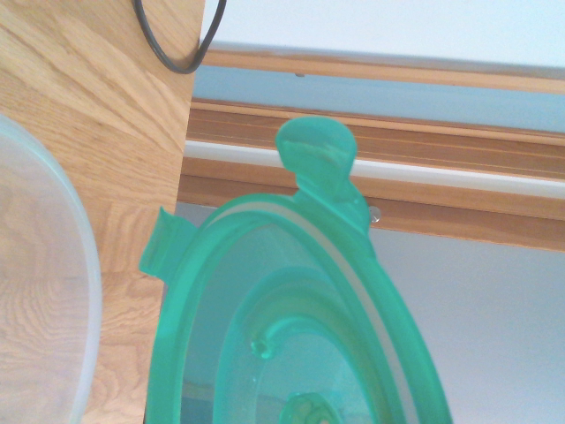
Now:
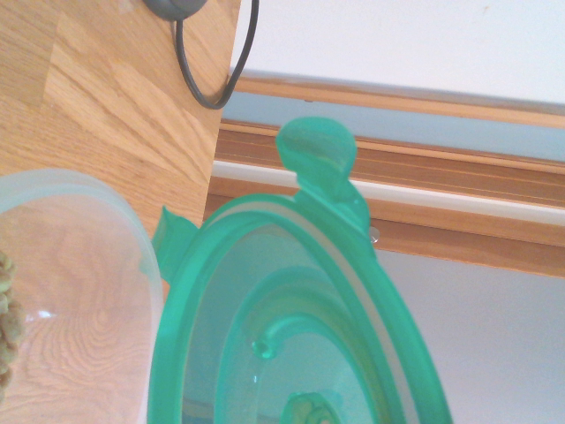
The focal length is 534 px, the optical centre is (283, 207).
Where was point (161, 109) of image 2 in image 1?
[121, 70]
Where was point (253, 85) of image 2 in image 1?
[239, 58]
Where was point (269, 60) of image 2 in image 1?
[252, 30]
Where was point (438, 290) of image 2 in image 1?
[440, 267]
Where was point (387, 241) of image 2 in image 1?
[388, 220]
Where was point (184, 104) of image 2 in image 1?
[148, 67]
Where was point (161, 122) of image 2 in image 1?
[121, 84]
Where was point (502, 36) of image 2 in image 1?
out of view
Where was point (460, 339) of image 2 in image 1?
[463, 316]
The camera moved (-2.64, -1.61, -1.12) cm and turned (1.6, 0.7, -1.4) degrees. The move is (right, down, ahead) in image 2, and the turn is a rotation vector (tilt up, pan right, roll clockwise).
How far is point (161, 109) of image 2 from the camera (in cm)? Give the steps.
In image 1: (121, 70)
Lens distortion: small
Without the rotation = (121, 70) rotated by (-1.6, -0.7, 1.4) degrees = (118, 81)
Disparity in x = 118 - 161 = -43 px
Pixels from centre = 118 - 283 = -165 px
Depth = (focal length * move right - pixels from centre * move ahead) / disparity = (534 * (-2.64) - (-165) * (-1.12)) / (-43) = (-1409.76 - 184.8) / (-43) = -1594.56 / (-43) = 37.1 cm
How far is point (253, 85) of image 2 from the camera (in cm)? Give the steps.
In image 1: (239, 58)
Lens distortion: small
Without the rotation = (239, 58) rotated by (-1.6, -0.7, 1.4) degrees = (236, 73)
Disparity in x = 236 - 253 = -17 px
Pixels from centre = 236 - 283 = -47 px
Depth = (focal length * move right - pixels from centre * move ahead) / disparity = (534 * (-2.64) - (-47) * (-1.12)) / (-17) = (-1409.76 - 52.64) / (-17) = -1462.4 / (-17) = 86.0 cm
